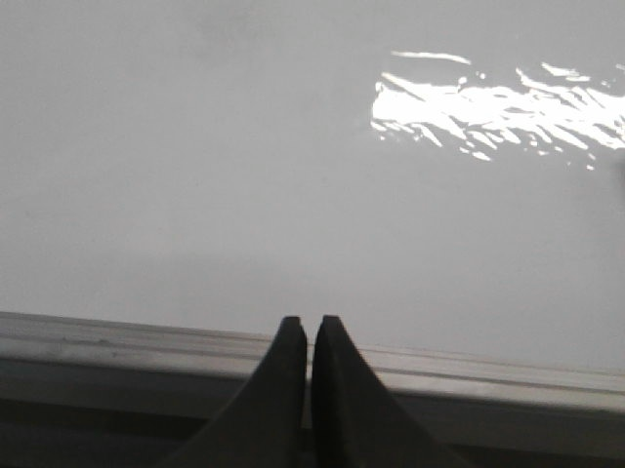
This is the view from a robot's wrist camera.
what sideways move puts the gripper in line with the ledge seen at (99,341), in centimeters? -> left by 9.5
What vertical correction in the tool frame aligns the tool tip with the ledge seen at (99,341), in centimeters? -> down by 5.9
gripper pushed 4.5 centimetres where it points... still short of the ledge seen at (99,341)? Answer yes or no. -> Yes
